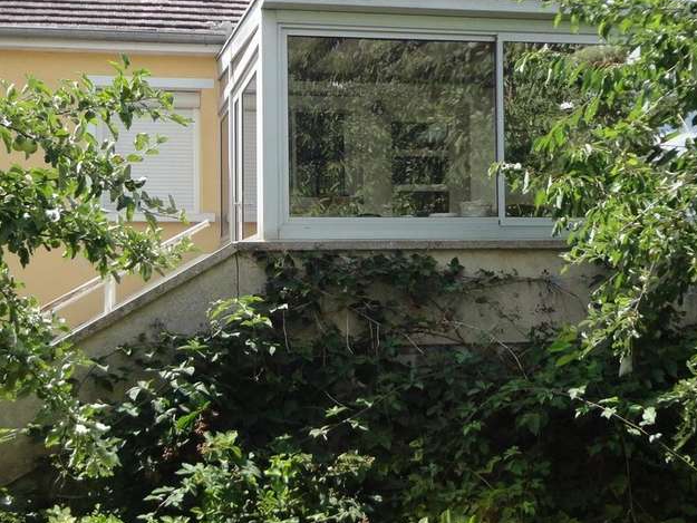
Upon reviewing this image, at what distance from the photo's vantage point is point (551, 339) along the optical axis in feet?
24.8

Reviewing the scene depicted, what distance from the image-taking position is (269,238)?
7.91 meters

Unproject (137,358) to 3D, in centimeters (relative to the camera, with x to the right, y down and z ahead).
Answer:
(-156, 72, 718)

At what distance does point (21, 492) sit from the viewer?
688cm

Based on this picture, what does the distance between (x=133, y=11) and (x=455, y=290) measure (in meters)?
6.42

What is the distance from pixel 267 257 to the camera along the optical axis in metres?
7.64

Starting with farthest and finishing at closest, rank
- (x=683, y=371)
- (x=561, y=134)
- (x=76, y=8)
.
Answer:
(x=76, y=8) → (x=683, y=371) → (x=561, y=134)

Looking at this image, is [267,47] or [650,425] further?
[267,47]

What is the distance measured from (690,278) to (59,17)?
28.7 feet

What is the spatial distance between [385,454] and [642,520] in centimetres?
167

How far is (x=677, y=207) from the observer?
4923 mm

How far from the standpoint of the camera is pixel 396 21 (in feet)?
27.4

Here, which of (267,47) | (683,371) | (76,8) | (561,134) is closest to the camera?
(561,134)

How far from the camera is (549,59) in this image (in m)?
6.08

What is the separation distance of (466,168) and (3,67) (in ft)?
19.1

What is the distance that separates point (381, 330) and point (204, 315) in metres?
1.38

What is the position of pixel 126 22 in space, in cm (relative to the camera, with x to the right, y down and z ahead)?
(-267, -287, 1167)

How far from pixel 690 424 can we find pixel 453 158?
3.77 m

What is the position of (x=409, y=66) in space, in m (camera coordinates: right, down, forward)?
(0.52, -1.68, 8.56)

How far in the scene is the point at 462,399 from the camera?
6813 mm

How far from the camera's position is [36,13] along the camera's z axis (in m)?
11.5

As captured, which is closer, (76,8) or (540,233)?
(540,233)
